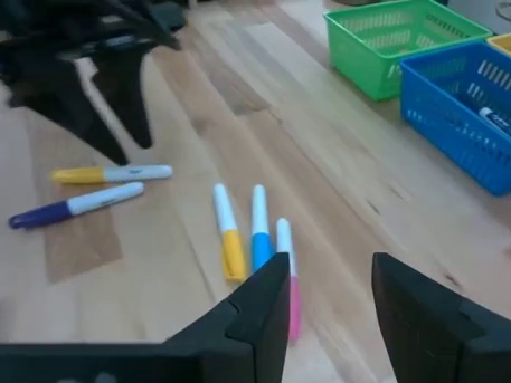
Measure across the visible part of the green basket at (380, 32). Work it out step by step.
Real size ~ 17.2 cm
Opposite edges: (331, 60), (490, 32)
Apparent size = sqrt((490 - 331)**2 + (60 - 32)**2) = 161 px
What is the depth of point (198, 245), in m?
0.255
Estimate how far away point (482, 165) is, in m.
0.297
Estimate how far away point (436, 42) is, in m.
0.445
